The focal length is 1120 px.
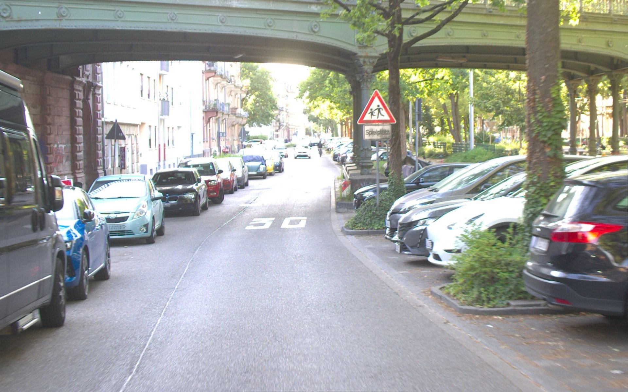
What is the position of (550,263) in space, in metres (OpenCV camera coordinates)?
(2.14, 0.64, 10.06)

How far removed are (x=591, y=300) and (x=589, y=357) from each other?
664 mm

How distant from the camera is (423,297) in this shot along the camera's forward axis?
1336 cm

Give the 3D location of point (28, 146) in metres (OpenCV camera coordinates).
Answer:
(-2.62, -0.42, 10.36)

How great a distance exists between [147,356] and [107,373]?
82cm

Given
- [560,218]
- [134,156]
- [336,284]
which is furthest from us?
[134,156]

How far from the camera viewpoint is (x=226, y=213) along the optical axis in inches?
1330

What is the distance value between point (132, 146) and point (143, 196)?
26.6 m

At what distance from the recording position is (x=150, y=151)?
61.5 metres

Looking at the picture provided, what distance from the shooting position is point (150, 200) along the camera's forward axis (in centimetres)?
2434

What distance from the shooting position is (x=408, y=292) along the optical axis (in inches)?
543

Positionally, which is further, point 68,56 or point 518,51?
point 518,51

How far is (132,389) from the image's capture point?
801cm

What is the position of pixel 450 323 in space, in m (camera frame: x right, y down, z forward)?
(1.38, 1.31, 11.16)

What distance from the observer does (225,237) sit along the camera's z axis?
24.7 m

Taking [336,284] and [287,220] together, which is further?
[287,220]

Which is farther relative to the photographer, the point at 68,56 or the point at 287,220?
the point at 68,56

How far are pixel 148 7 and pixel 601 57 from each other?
22.5 m

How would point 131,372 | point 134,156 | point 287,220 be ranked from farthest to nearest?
point 134,156
point 287,220
point 131,372

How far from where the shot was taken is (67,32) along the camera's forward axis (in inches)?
1287

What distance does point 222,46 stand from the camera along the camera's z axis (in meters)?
39.4

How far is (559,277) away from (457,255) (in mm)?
4490

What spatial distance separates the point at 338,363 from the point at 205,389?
1.44m
